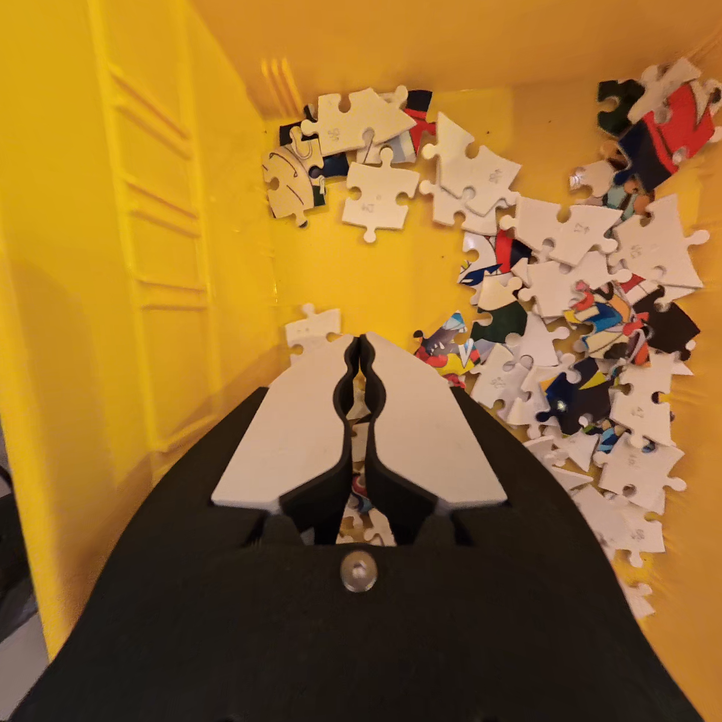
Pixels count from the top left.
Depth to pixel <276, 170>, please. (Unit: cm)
13.7

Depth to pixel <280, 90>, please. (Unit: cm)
12.5

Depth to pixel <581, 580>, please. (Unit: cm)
5.1

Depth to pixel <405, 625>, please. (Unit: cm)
4.3

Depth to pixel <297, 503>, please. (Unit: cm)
6.5

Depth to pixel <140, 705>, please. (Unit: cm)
3.7

